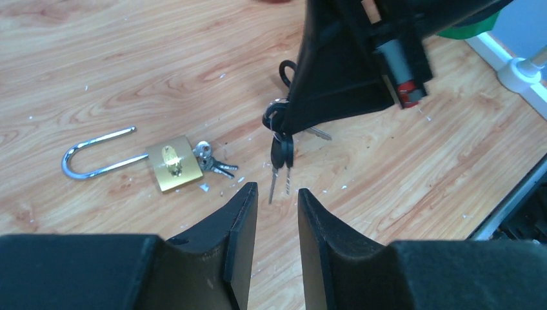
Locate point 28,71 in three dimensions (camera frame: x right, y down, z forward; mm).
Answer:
(-299, -103, 329)

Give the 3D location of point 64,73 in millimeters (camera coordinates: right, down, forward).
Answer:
(-262, -104, 337)

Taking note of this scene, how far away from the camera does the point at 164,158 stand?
0.30 m

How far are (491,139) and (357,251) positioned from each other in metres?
0.47

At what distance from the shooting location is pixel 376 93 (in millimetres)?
172

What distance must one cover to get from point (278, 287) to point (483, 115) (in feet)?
1.37

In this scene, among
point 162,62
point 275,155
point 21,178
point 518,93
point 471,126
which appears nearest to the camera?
point 275,155

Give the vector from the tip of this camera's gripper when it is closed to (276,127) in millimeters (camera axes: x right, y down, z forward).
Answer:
(-1, -41, 58)

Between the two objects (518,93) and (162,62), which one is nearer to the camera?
(162,62)

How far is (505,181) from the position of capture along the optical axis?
0.39m

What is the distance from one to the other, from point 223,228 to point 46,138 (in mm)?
321

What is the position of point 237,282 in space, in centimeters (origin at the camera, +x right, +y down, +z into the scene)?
(-1.2, 3.6, 8.0)

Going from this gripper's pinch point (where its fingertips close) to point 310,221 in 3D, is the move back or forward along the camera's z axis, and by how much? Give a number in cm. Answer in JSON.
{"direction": "back", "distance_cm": 5.4}

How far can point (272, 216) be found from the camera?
0.31 meters

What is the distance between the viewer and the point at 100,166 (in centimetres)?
29.8

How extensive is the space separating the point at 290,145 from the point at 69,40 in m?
0.35

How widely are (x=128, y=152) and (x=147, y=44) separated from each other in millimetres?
165

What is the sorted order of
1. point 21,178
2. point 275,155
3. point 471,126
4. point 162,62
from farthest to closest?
point 471,126
point 162,62
point 21,178
point 275,155

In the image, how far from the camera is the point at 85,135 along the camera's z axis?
0.31 meters

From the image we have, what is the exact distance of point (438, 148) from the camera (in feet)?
1.30

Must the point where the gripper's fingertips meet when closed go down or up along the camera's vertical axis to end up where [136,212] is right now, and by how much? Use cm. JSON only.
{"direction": "down", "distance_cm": 3.8}

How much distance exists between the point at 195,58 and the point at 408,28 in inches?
12.64

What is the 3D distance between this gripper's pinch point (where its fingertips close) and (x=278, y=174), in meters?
0.18

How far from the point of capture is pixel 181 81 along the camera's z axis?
0.36m

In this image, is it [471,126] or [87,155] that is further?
[471,126]

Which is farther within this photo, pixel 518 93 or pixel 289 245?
pixel 518 93

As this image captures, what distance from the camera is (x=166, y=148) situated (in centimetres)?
30.4
